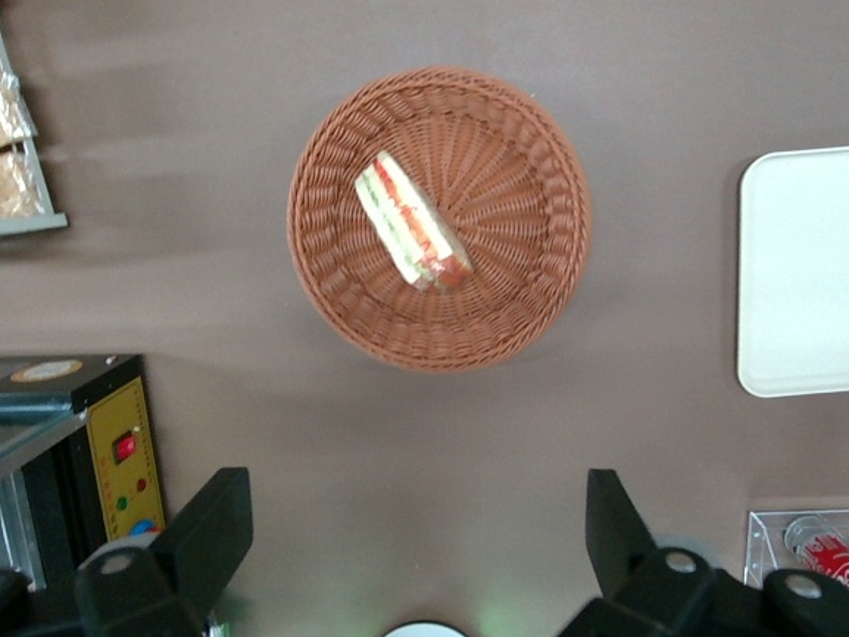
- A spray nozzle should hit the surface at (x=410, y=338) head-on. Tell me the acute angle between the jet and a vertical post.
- 49 degrees
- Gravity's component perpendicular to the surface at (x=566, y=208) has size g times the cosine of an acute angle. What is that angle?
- 64 degrees
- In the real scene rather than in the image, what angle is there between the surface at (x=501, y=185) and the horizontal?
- 2 degrees
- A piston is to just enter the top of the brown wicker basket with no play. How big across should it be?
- 27.4 centimeters
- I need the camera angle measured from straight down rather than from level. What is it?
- 16 degrees
